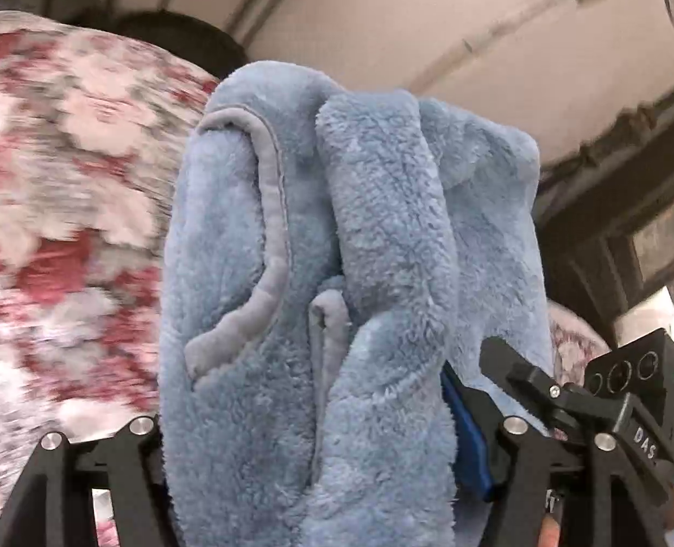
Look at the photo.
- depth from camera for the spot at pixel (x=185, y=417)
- 2.6 inches
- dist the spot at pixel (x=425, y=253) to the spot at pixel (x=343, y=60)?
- 30.4 inches
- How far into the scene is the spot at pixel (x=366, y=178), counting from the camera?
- 3.4 inches
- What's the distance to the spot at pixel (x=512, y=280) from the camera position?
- 5.1 inches
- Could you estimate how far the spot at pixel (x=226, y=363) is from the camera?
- 2.9 inches
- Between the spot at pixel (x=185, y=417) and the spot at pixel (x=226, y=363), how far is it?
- 0.7 inches
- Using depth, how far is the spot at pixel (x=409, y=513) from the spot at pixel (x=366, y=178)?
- 3.4 inches
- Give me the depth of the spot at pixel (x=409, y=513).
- 2.5 inches
